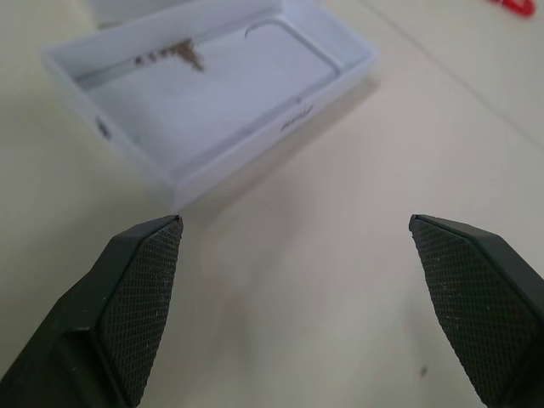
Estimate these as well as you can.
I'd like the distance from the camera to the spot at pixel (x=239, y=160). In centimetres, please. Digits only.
18.3

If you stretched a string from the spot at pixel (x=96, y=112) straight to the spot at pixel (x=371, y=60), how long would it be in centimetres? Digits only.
19.5

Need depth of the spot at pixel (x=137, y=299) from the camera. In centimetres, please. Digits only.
6.8

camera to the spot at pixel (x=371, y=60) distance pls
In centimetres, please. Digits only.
25.0

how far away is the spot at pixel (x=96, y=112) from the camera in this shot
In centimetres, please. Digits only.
15.4

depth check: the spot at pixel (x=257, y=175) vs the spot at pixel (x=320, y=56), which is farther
spot at pixel (x=320, y=56)

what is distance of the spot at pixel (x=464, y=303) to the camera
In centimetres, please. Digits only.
7.6

